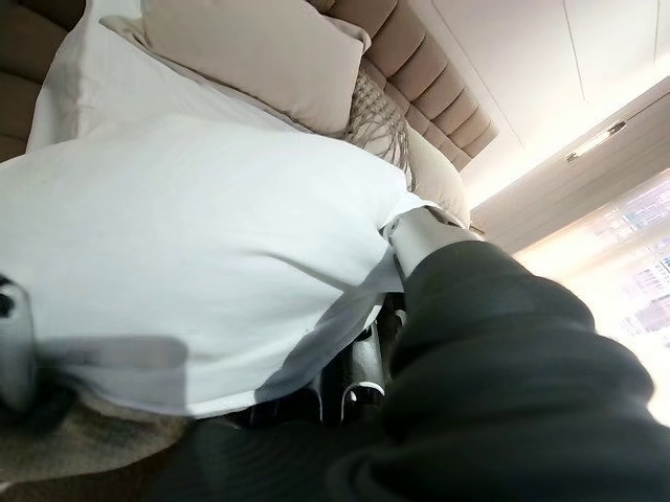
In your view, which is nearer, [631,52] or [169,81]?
[169,81]

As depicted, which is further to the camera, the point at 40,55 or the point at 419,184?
the point at 419,184

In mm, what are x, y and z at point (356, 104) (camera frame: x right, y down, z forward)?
(89, -488, 1024)

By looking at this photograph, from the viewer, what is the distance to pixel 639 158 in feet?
6.578

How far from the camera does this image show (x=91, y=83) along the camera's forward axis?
48.4 cm

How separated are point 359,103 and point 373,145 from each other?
0.146 meters

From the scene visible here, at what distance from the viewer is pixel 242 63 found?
0.719 metres

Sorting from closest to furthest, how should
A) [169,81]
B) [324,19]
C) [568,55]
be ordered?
[169,81]
[324,19]
[568,55]

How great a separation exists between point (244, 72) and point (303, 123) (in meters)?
0.208

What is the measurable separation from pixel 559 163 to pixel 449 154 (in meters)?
1.150

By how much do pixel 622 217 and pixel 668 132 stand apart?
1.799ft

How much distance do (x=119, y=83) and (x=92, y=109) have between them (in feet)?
0.308

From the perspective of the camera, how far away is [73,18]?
0.703 m

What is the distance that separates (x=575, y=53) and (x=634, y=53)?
372 millimetres

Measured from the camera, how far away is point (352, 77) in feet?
3.217

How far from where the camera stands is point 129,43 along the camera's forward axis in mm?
587

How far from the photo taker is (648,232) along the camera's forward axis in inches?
82.30

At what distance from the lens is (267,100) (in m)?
0.800

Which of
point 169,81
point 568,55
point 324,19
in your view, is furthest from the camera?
point 568,55

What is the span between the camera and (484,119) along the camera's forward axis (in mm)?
1642

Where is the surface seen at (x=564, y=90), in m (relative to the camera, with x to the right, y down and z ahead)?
(1.352, -0.956, 1.846)

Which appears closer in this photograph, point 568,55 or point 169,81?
point 169,81

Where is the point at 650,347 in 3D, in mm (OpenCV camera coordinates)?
(2242, 635, 2241)
